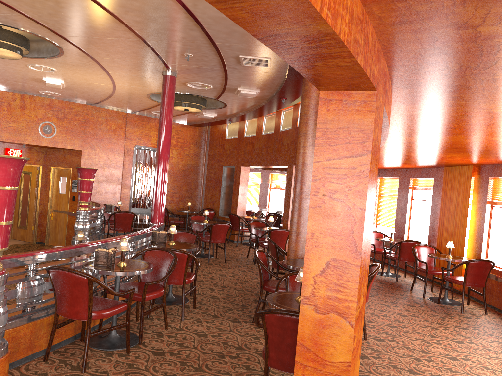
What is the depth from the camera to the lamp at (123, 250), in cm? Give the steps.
Edges: (126, 238), (119, 267)
Actual span across the view ≈ 28.0 cm
Span in the image = √((126 - 119)² + (267 - 238)²) = 30 px
Focal length ≈ 430 px
Depth = focal length · actual span / span in the image = 430 · 28.0 / 30 = 401.3 cm
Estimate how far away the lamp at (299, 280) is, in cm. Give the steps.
Edges: (301, 267), (297, 301)
Actual span across the view ≈ 26.0 cm
Span in the image = √((301 - 297)² + (301 - 267)²) = 34 px
Depth = focal length · actual span / span in the image = 430 · 26.0 / 34 = 328.8 cm
